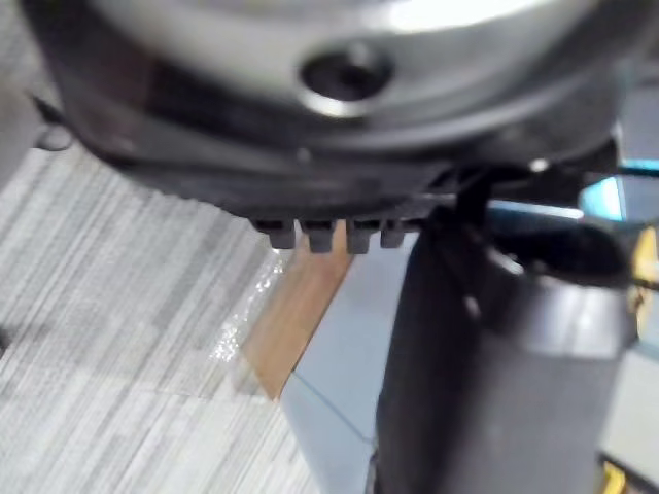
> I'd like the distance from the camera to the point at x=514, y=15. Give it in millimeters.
35mm
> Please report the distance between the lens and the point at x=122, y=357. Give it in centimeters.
69.7cm
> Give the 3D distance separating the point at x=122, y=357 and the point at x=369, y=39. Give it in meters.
0.866m
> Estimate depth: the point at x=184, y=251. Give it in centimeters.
69.4cm
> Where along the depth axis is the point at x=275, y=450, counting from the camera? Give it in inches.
45.8in
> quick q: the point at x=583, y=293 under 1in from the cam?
no
